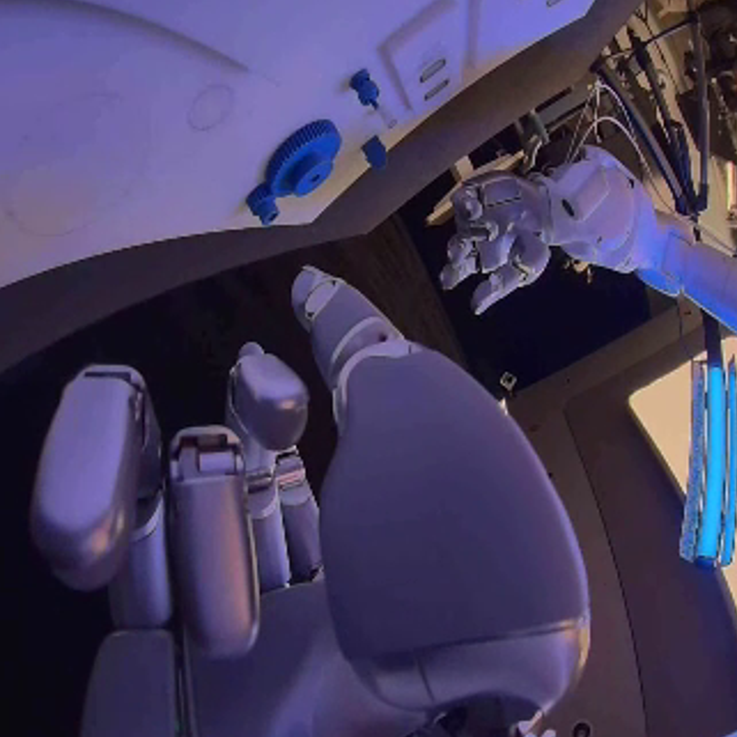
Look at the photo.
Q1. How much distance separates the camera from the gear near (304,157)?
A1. Around 19.7 cm.

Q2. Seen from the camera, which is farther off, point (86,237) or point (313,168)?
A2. Point (313,168) is deeper.

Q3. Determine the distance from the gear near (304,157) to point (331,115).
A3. They're about 3.1 cm apart.

